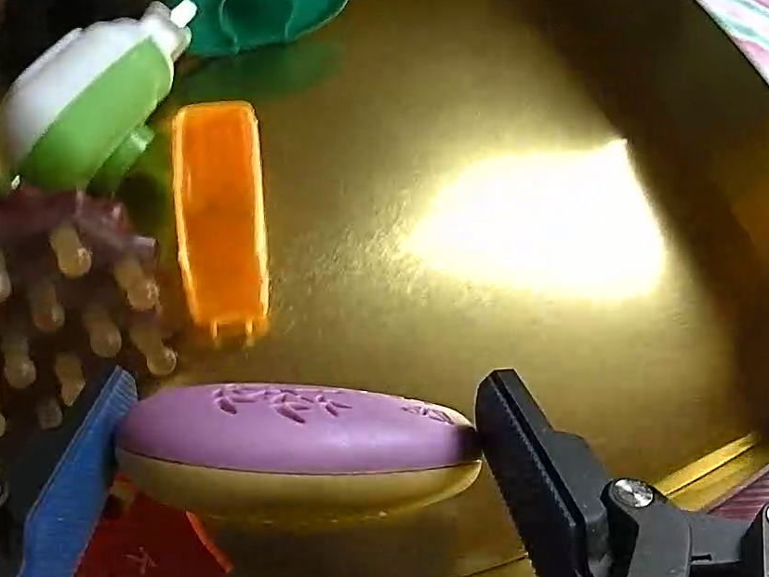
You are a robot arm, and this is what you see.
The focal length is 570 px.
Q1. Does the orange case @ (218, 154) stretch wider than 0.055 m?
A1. no

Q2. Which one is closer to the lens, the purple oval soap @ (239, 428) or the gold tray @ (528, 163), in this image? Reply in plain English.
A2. Of the two, the purple oval soap @ (239, 428) and the gold tray @ (528, 163), the one nearest the camera is the purple oval soap.

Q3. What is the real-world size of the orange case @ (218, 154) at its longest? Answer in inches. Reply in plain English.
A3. The actual length of the orange case @ (218, 154) is close to 2.8 in.

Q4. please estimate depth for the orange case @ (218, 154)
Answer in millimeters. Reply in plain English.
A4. The orange case @ (218, 154) sits 167 mm from the camera.

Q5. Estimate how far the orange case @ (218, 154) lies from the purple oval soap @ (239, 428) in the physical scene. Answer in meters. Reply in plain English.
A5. The direct distance between the purple oval soap @ (239, 428) and the orange case @ (218, 154) works out to 0.094 m.

